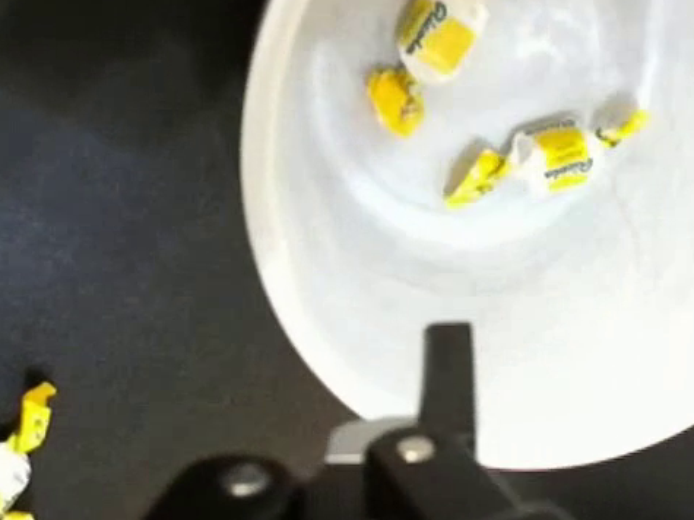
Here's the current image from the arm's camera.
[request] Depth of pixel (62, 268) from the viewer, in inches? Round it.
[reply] 11
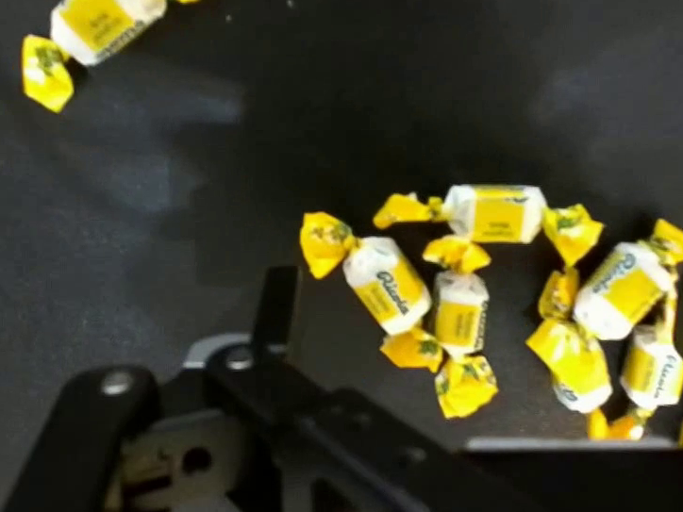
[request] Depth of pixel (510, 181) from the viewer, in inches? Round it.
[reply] 7
